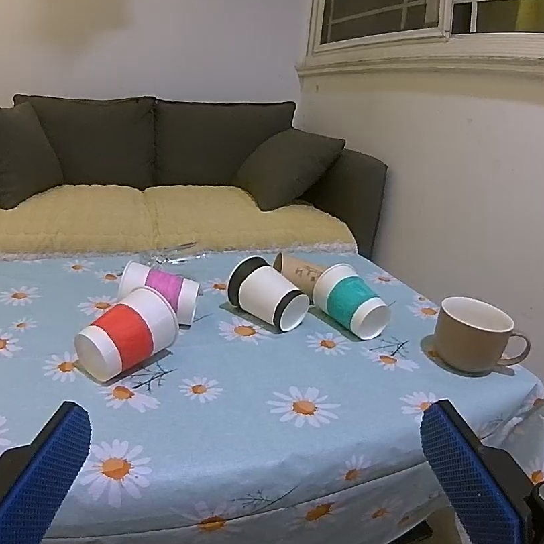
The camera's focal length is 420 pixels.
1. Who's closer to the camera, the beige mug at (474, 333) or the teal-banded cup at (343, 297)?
The beige mug.
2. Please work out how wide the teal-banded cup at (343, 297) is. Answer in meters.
0.062 meters.
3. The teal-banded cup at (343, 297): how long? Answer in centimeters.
11.2 centimeters.
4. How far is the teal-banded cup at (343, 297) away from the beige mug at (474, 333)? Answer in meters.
0.175 meters.
